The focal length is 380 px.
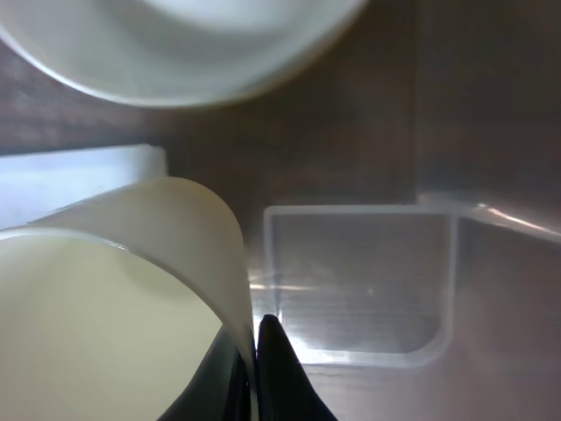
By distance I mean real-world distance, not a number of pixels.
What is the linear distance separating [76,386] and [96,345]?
0.016 m

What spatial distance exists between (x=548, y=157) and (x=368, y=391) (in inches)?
4.79

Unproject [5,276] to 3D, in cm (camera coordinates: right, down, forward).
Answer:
(-8.0, 1.9, 10.3)

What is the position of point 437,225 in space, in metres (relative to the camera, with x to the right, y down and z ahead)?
(0.063, 0.006, 0.159)

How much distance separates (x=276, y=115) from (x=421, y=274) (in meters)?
0.089

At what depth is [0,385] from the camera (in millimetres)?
97

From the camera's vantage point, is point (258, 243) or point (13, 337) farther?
point (258, 243)

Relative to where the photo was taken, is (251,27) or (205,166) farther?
(205,166)

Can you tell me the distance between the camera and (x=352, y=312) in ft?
0.555

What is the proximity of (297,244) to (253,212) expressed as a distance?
0.024m

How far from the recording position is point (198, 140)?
0.529ft

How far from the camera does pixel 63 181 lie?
171 millimetres

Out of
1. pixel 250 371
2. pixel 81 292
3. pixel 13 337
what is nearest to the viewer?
pixel 250 371

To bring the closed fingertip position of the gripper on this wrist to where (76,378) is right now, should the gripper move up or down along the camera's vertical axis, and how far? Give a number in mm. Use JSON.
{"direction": "down", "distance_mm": 20}

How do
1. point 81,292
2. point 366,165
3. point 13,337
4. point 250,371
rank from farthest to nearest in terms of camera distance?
1. point 366,165
2. point 81,292
3. point 13,337
4. point 250,371

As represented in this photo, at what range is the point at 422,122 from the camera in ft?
0.501

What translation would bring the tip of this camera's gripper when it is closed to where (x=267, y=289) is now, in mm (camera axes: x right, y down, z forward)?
(2, 1, 76)

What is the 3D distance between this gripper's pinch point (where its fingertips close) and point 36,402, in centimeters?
6.6

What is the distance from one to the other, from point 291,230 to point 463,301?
77 mm

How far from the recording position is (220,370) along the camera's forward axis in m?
0.065

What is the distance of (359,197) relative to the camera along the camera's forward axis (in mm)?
159

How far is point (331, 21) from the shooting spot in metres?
0.137

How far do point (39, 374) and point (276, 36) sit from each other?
0.457ft

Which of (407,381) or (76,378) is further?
(407,381)

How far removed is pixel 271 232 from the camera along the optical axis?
16.6 centimetres

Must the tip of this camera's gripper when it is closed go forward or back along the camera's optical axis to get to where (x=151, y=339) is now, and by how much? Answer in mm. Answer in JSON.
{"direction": "forward", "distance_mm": 48}

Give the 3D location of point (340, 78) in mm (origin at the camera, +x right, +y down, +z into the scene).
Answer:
(23, -52, 151)
